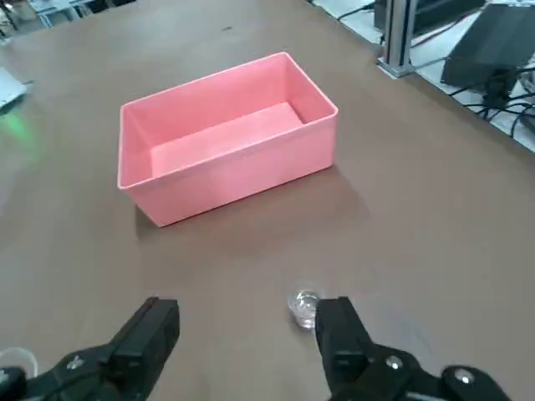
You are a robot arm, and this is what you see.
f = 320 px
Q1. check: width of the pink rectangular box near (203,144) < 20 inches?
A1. Yep

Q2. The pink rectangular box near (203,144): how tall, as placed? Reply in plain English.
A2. The pink rectangular box near (203,144) stands 4.0 inches high.

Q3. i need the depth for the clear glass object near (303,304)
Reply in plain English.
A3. In camera coordinates, the clear glass object near (303,304) has a depth of 15.1 inches.

